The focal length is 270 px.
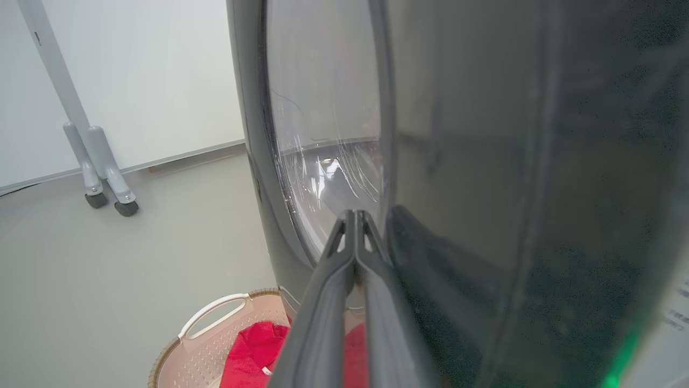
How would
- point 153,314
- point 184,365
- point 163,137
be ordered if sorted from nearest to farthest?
point 184,365, point 153,314, point 163,137

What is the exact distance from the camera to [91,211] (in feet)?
2.554

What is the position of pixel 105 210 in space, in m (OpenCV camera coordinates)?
(-0.722, 0.055, 0.787)

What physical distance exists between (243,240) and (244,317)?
12.76 inches

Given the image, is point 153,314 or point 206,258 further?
point 206,258

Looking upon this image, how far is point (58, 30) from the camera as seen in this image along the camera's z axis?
62.9cm

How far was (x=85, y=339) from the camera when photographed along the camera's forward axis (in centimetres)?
46.9

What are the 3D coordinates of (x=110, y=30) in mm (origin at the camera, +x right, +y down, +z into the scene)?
(-647, -453, 705)

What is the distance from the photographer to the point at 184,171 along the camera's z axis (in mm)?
999

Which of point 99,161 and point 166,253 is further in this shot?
point 99,161

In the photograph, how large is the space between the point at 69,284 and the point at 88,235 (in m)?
0.183

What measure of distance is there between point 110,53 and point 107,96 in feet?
0.399

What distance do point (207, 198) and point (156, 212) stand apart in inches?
5.79

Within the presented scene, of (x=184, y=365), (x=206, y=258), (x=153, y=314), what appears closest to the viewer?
(x=184, y=365)

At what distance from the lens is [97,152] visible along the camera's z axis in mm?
777

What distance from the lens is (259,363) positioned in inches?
16.78

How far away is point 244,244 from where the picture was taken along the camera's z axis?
0.716 m

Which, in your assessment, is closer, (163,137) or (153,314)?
(153,314)

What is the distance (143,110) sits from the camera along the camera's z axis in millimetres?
834

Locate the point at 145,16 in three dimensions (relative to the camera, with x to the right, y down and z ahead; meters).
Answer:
(-0.577, -0.513, 0.745)

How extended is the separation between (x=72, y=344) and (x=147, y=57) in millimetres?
767

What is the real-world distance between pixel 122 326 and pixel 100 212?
46.0 centimetres

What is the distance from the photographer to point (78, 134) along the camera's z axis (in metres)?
0.744
